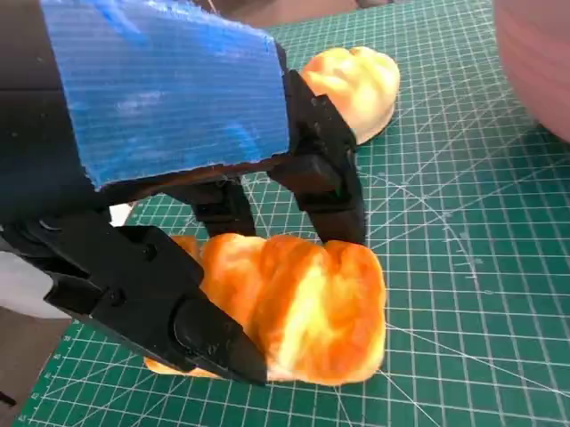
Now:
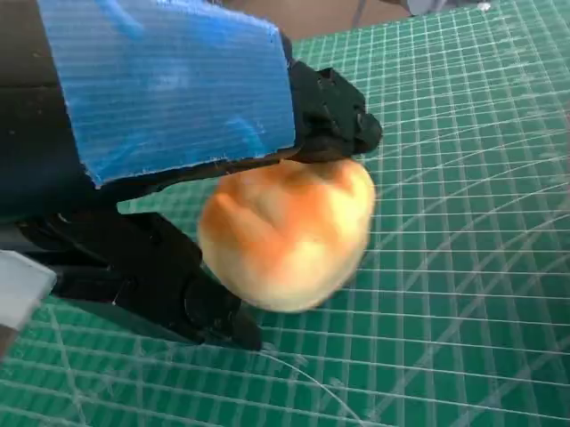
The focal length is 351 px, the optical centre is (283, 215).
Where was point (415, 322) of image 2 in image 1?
[425, 144]
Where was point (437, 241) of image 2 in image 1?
[436, 110]
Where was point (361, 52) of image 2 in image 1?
[376, 20]
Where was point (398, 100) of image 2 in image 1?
[406, 45]
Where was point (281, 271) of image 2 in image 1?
[351, 105]
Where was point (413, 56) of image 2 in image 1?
[415, 21]
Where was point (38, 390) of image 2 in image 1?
[176, 206]
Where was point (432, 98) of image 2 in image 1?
[429, 43]
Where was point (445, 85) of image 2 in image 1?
[438, 36]
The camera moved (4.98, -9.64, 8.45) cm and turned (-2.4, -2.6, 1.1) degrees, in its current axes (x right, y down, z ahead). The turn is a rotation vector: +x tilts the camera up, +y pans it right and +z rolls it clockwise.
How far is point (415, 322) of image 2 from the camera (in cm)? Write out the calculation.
Match in image 1: (425, 144)
Lens distortion: small
Corrected for the turn = (425, 144) rotated by (2.4, 2.6, -1.1) degrees = (444, 124)
Shift in y = 124 - 322 = -198 px
Pixels from centre = 124 - 215 = -91 px
Depth = (focal length * move down - pixels from centre * move ahead) / shift = (351 * (-9.64) - (-91) * 8.45) / (-198) = (-3383.64 - (-768.95)) / (-198) = -2614.69 / (-198) = 13.2 cm
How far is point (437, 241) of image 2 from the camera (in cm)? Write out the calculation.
Match in image 1: (436, 110)
Lens distortion: small
Corrected for the turn = (436, 110) rotated by (2.4, 2.6, -1.1) degrees = (455, 88)
Shift in y = 88 - 241 = -153 px
Pixels from centre = 88 - 215 = -127 px
Depth = (focal length * move down - pixels from centre * move ahead) / shift = (351 * (-9.64) - (-127) * 8.45) / (-153) = (-3383.64 - (-1073.15)) / (-153) = -2310.49 / (-153) = 15.1 cm
